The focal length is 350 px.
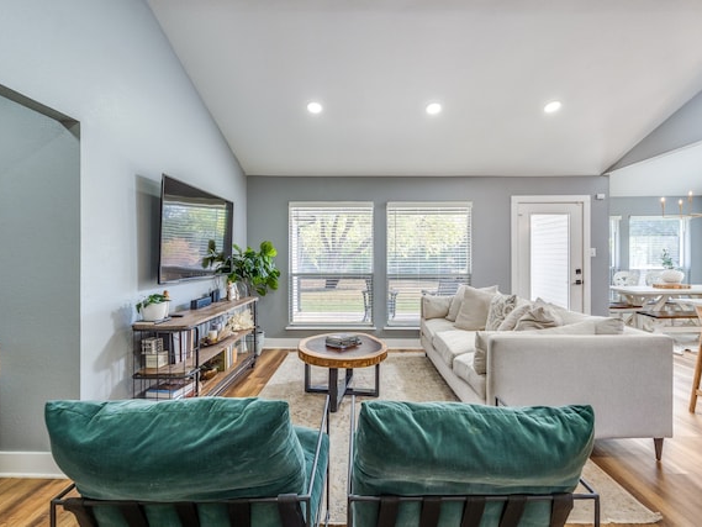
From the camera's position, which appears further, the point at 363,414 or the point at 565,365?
the point at 565,365

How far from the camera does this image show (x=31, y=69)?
1.75m

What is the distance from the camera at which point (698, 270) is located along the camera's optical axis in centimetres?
692

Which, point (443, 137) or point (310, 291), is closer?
point (443, 137)

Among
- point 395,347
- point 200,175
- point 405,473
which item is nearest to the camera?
point 405,473

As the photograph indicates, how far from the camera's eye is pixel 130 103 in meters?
2.47

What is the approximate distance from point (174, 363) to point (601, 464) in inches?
116

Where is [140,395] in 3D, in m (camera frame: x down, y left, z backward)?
(0.98, 1.56, -2.54)

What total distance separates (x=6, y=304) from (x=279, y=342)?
10.2ft

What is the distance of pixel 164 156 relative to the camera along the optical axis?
9.55 feet

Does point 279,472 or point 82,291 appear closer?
point 279,472

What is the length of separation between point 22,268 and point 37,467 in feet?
3.90

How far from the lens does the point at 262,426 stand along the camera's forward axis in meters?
0.84

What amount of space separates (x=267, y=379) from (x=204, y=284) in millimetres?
1200

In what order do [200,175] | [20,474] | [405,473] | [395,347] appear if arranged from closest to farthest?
[405,473] → [20,474] → [200,175] → [395,347]

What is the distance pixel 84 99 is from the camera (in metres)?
2.08

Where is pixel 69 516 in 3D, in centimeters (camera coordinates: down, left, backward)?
(130, 145, -176)

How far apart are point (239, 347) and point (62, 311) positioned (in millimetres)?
2405

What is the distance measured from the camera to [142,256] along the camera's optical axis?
262 cm

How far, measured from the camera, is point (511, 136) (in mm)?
4107

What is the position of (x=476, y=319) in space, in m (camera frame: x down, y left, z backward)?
(0.59, -1.33, -3.68)

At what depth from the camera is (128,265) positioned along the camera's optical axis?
2464 millimetres

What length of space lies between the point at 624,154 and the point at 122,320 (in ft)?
18.9
